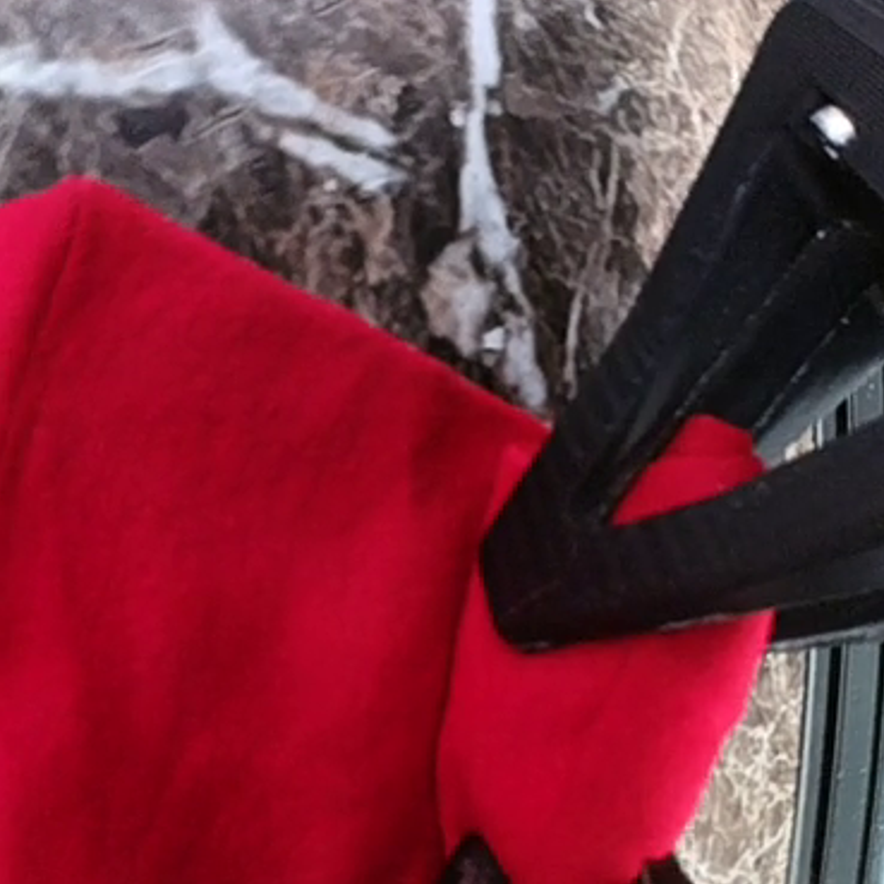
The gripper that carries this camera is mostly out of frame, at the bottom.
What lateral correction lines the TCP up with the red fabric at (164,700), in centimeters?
3.8 cm to the left
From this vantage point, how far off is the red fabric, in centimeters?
7.0 cm
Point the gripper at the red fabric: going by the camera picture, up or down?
up
